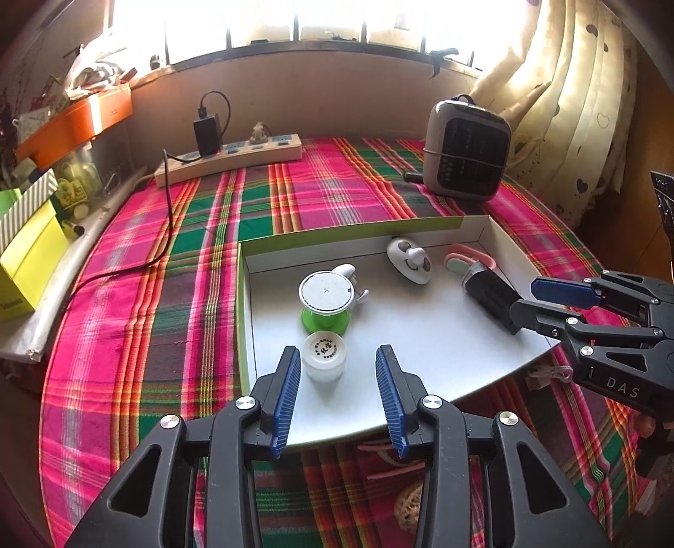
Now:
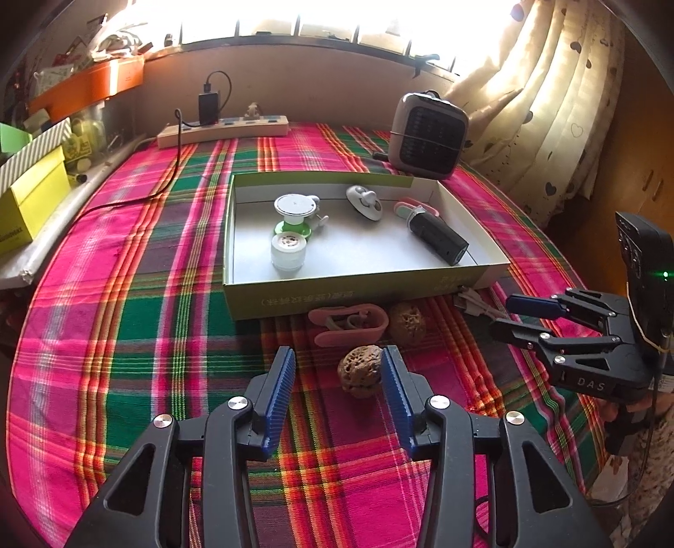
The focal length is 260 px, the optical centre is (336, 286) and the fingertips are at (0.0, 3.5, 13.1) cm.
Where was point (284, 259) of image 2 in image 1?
[320, 375]
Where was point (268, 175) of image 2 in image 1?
[287, 236]
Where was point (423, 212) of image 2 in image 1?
[482, 269]
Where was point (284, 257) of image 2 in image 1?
[321, 374]
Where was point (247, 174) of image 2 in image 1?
[259, 237]
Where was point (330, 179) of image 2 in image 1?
[364, 232]
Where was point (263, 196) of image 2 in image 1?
[283, 261]
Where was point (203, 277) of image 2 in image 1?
[222, 392]
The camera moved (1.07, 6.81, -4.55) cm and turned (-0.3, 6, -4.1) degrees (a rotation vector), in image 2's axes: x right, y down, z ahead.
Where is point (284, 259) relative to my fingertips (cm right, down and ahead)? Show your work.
Same point in image 1: (320, 375)
Lens distortion: small
With the camera's turn undone = (320, 375) rotated by (0.3, -6, 4.1) degrees = (286, 372)
Shift in y = 372 − 259 = 113 px
Pixels from centre = 372 − 286 = 86 px
Depth = (focal length × move down − pixels from centre × move ahead) / shift = (260 × 6.81 − 86 × (-4.55)) / 113 = (1770.6 − (-391.3)) / 113 = 2161.9 / 113 = 19.1 cm
Right of the camera = (x − centre x) × depth / focal length = (284 − 336) × 19.1 / 260 = -3.8 cm
Down from the camera = (y − centre y) × depth / focal length = (259 − 286) × 19.1 / 260 = -2.0 cm
Offset = (right, down, depth) − fingertips = (-3.8, -2.0, 19.1) − (0.0, 3.5, 13.1) = (-3.8, -5.5, 6.0) cm
Between the fingers? no
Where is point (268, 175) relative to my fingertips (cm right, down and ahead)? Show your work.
Same point in image 1: (287, 236)
Lens distortion: too large to triangulate
Estimated depth ≈ 23.3 cm
Right of the camera ≈ -6.7 cm
Down from the camera ≈ -10.9 cm
Offset = (right, down, depth) − fingertips = (-6.7, -10.9, 23.3) − (0.0, 3.5, 13.1) = (-6.7, -14.4, 10.2) cm
Between the fingers? no
